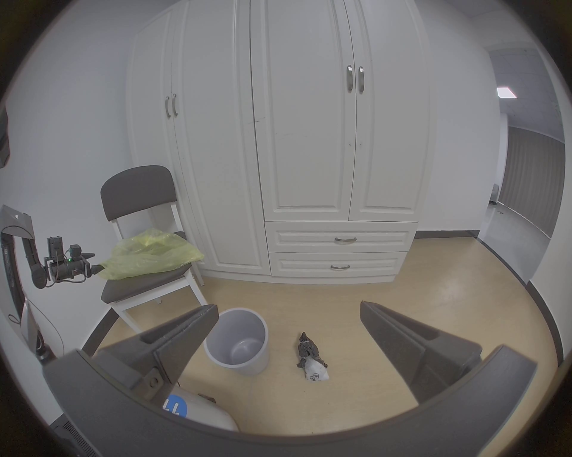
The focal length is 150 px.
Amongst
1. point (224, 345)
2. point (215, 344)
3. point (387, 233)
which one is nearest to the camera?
point (215, 344)

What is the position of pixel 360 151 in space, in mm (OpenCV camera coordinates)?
(297, -312, 544)

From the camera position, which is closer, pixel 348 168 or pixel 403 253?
pixel 348 168

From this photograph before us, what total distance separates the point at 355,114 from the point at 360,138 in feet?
0.320

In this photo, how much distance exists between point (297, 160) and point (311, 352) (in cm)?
76.5

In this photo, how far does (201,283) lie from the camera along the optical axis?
93.6cm

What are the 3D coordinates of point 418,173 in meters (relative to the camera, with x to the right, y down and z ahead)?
(0.597, -0.252, 0.539)

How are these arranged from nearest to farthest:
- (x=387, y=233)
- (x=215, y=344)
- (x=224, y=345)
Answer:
(x=215, y=344) → (x=224, y=345) → (x=387, y=233)

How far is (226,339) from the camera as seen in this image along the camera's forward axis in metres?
0.545

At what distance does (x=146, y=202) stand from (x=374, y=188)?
1032 millimetres

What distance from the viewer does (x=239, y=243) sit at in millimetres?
826

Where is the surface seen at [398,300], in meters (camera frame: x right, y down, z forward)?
(0.673, 0.424, 0.749)

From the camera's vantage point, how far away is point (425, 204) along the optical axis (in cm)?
110.7

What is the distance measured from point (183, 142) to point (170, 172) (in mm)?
178

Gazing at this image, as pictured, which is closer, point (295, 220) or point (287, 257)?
point (295, 220)

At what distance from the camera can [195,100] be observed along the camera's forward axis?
0.488 meters

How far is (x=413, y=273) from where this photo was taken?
35.61 inches

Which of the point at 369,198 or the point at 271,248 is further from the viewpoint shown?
the point at 271,248

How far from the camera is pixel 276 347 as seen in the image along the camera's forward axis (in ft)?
1.975

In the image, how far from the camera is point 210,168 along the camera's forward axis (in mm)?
638

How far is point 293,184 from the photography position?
2.113 feet

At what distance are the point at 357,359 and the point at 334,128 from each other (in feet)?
3.147

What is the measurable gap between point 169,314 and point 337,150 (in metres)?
1.245
